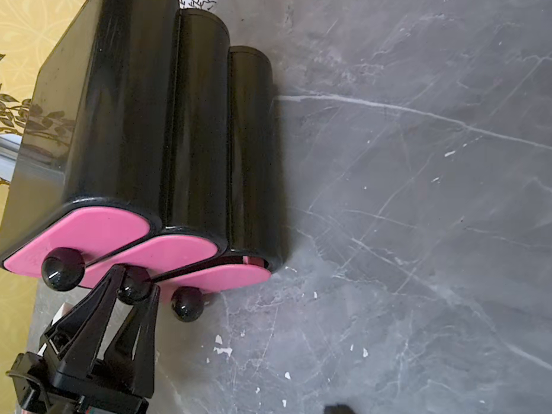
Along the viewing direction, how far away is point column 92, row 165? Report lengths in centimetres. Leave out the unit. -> 22.6
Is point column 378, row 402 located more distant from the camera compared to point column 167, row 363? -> nope
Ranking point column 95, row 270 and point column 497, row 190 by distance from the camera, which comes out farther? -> point column 95, row 270
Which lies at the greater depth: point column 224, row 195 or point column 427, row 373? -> point column 224, row 195
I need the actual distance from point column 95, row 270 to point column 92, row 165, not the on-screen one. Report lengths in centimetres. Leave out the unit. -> 11.6
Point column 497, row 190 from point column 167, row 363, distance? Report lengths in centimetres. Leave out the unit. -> 31.2
